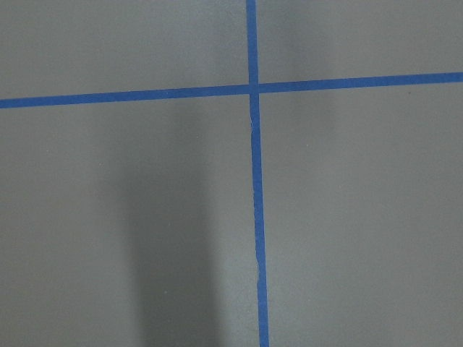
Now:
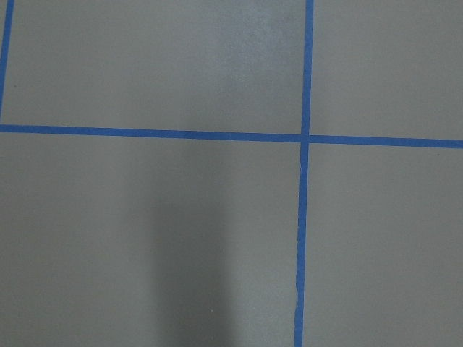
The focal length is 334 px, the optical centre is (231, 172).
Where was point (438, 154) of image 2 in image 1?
[409, 93]
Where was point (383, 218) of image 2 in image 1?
[350, 173]
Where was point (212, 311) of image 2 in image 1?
[166, 292]
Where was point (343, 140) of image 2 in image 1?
[298, 86]
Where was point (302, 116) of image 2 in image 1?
[249, 62]
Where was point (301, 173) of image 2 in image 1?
[252, 129]
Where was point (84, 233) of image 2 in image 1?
[14, 220]
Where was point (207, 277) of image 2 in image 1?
[157, 256]
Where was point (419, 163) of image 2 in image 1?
[387, 105]
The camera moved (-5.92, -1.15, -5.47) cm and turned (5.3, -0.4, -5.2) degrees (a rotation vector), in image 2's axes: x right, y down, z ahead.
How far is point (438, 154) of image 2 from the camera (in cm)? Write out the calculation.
Match in image 1: (409, 93)
Lens distortion: small
With the camera's turn undone = (409, 93) rotated by (-5.3, 0.4, 5.2) degrees = (414, 141)
Parallax in x = 414 - 438 = -24 px
Pixels from centre = 414 - 231 = 183 px
Depth = (focal length × move right - pixels from centre × move ahead) / parallax = (334 × (-5.92) - 183 × (-5.47)) / (-24) = (-1977.28 - (-1001.01)) / (-24) = -976.27 / (-24) = 40.7 cm
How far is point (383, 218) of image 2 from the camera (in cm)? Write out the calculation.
Match in image 1: (350, 173)
Lens distortion: small
With the camera's turn undone = (350, 173) rotated by (-5.3, 0.4, 5.2) degrees = (351, 215)
Parallax in x = 351 - 383 = -32 px
Pixels from centre = 351 - 231 = 120 px
Depth = (focal length × move right - pixels from centre × move ahead) / parallax = (334 × (-5.92) - 120 × (-5.47)) / (-32) = (-1977.28 - (-656.4)) / (-32) = -1320.88 / (-32) = 41.3 cm
